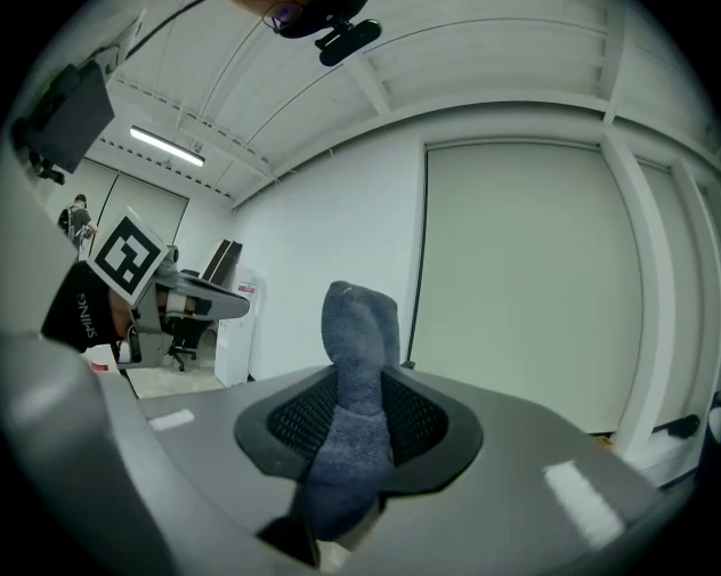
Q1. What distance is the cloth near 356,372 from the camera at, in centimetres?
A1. 9.8 centimetres

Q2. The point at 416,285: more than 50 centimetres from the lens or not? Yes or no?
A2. yes

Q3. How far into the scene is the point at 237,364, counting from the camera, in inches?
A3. 58.9 inches

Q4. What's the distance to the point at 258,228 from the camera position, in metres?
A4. 2.133 metres

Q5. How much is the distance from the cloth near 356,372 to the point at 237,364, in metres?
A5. 2.048 metres

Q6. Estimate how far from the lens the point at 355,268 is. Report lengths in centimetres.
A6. 114.0 centimetres

